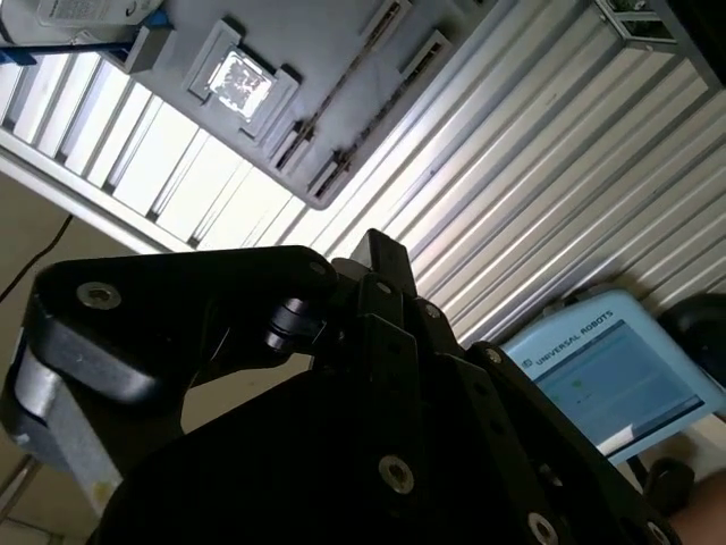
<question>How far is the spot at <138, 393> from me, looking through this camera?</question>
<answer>7.2 cm.</answer>
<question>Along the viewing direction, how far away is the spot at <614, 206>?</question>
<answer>37.5 cm.</answer>
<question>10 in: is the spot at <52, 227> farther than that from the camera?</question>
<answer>Yes.</answer>
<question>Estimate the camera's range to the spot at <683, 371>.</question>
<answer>41.9 cm.</answer>
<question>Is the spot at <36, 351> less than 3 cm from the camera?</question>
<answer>No.</answer>
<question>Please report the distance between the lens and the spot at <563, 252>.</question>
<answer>39.7 cm.</answer>
